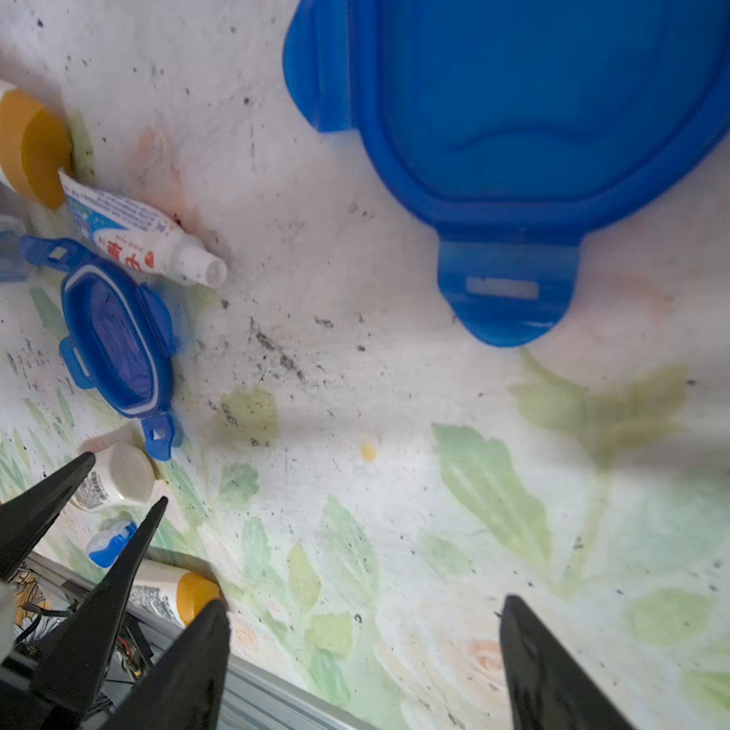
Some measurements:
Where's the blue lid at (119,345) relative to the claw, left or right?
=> Left, I think.
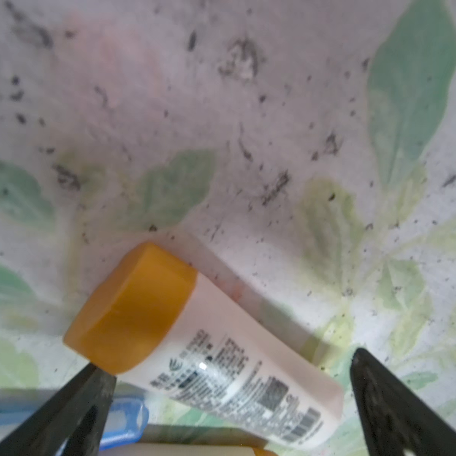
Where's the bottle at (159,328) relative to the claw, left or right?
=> Left, I think.
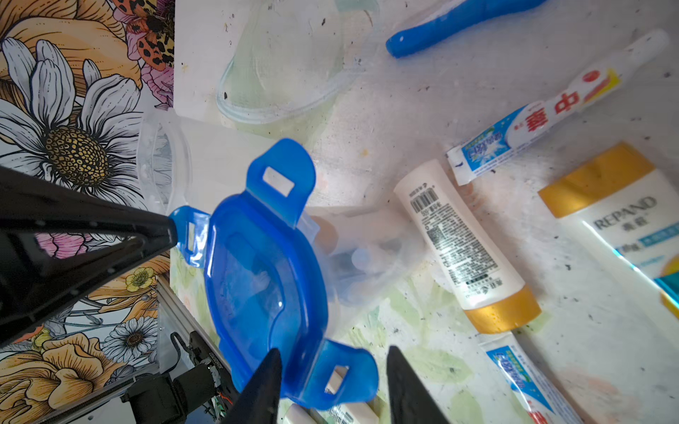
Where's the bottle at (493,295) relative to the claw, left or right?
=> Right, I think.
